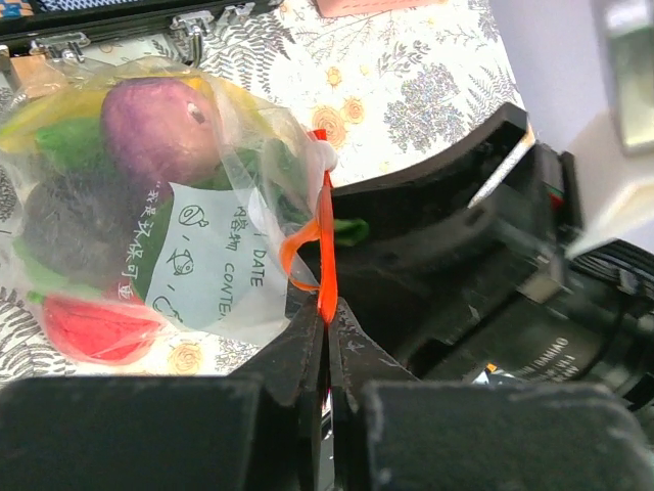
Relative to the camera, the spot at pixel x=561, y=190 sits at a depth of 14 cm.
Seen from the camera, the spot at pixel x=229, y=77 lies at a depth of 38 cm.
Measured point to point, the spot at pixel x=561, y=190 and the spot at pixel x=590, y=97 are 59 cm apart.
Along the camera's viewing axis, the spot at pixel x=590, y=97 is 62 cm out.
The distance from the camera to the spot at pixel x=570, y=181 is 14 cm.
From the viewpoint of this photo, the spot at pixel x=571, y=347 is 15 cm away.
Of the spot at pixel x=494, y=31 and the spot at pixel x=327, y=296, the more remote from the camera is the spot at pixel x=494, y=31.
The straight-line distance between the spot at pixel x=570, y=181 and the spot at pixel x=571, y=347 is 6 cm.
